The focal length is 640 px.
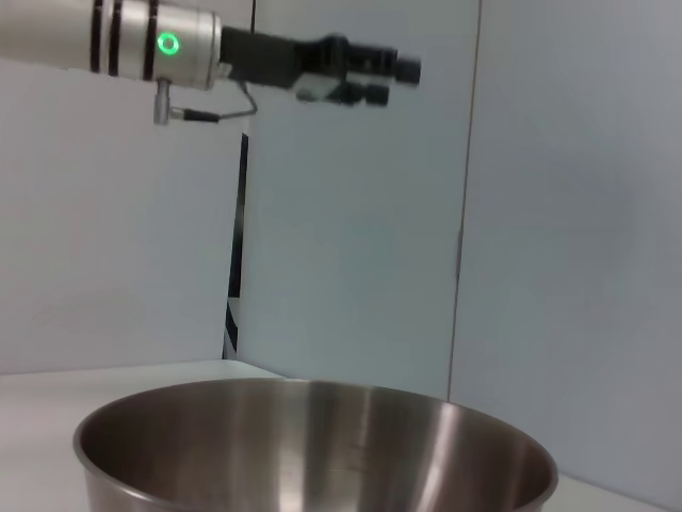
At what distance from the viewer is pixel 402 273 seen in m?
0.712

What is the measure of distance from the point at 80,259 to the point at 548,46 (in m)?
0.595

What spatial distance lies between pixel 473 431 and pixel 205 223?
630 millimetres

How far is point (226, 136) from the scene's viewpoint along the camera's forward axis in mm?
921

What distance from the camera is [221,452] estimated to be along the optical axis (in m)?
0.396

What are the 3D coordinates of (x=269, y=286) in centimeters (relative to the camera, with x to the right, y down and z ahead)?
(-11.0, 4.0, 89.6)

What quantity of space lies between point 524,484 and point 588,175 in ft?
1.050

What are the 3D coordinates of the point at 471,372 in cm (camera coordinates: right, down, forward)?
(12.3, 11.5, 64.3)

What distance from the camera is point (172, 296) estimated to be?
2.959ft

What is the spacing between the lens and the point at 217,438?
39.8cm

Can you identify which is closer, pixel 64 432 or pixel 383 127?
pixel 64 432

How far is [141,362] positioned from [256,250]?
0.218 meters

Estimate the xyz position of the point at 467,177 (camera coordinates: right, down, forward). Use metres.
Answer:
(0.120, -0.080, 0.650)

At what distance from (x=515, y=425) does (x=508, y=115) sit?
0.291 metres

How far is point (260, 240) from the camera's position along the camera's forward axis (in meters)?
0.912

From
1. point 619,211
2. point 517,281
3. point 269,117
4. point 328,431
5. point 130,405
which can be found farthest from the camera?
point 269,117

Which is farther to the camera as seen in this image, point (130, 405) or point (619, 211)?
point (619, 211)

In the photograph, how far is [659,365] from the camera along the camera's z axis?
0.508 meters

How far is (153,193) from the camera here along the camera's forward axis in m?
0.863

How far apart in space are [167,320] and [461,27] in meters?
0.545

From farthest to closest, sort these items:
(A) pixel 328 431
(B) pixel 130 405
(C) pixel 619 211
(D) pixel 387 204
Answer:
(D) pixel 387 204 > (C) pixel 619 211 > (A) pixel 328 431 > (B) pixel 130 405

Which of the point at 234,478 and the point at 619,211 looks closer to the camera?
the point at 234,478

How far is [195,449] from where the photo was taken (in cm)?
38.7
